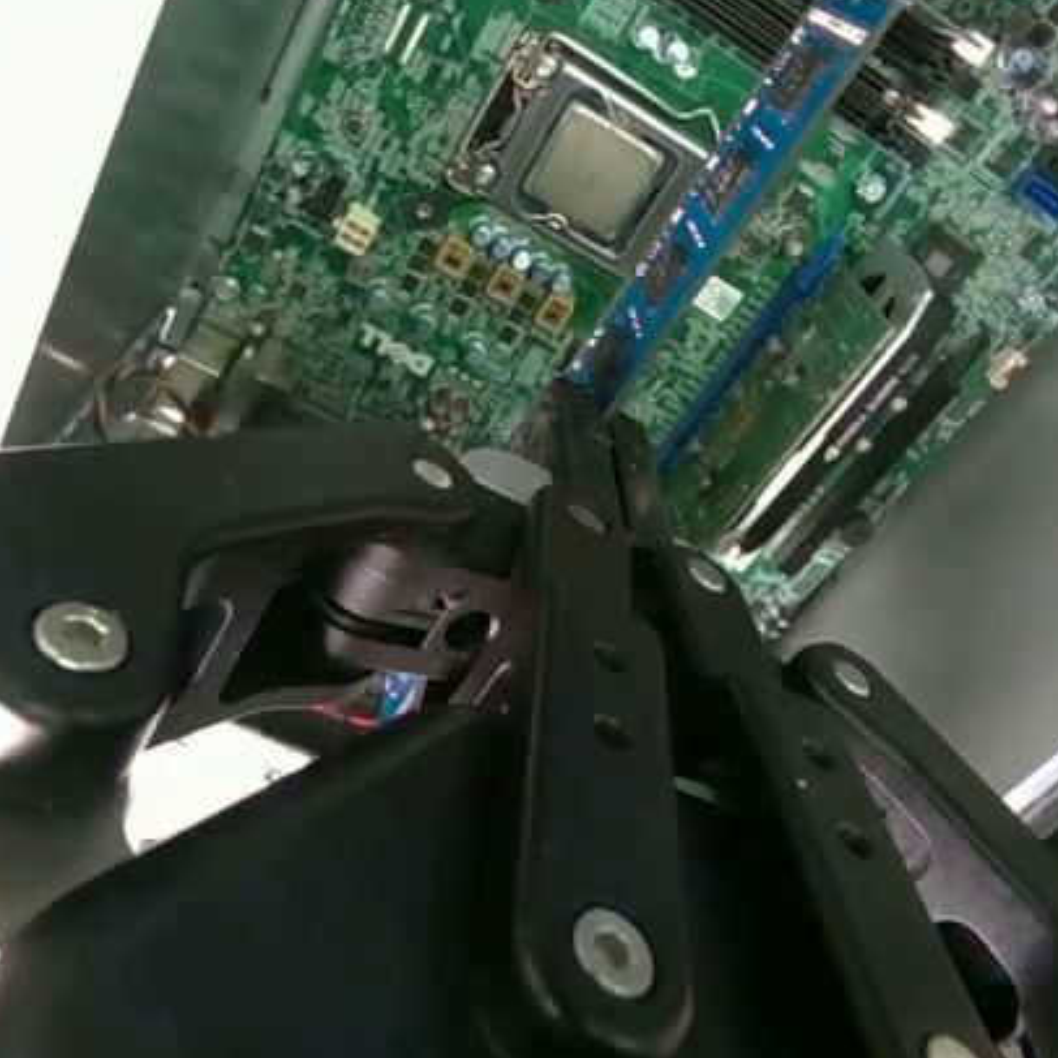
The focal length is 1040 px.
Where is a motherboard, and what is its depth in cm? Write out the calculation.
Pixel: (530, 76)
Opposite edges: (312, 57), (1051, 329)
Size in pixels = √((1051 − 312)² + (329 − 57)²) = 787 px
True size ≈ 24.7 cm
Depth = focal length × true size ÷ size in pixels = 1040 × 24.7 ÷ 787 = 32.6 cm
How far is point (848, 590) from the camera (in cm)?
37.9
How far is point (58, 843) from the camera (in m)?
0.07
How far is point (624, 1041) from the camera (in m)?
0.06
